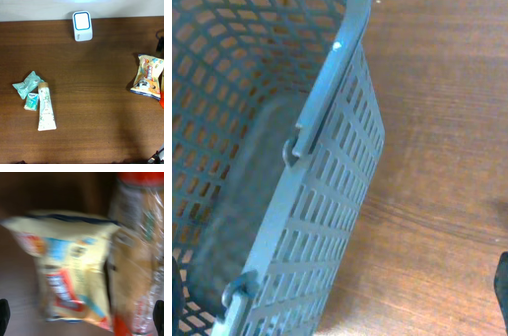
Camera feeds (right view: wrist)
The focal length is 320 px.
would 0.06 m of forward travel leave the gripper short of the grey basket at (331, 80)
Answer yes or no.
yes
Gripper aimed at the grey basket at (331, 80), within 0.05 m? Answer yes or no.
yes
